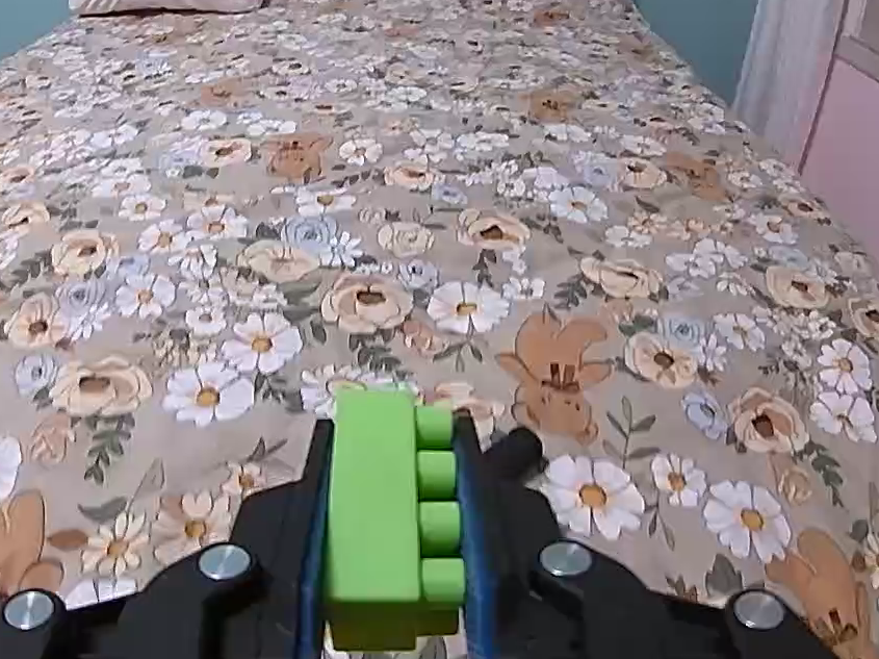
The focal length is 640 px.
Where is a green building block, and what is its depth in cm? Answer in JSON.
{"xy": [391, 532], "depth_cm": 9.2}
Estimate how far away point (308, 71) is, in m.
1.238
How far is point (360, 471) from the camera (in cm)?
10.1
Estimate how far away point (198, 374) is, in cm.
53.3
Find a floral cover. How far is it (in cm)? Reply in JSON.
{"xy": [85, 306], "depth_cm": 59.8}
